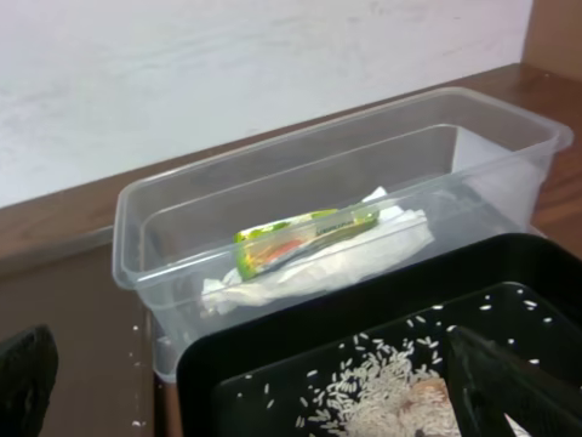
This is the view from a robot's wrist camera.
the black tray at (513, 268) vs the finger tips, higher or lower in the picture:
higher
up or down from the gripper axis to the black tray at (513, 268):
down
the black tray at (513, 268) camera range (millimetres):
291
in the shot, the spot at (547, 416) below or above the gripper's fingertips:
below
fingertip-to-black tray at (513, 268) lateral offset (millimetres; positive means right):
+199
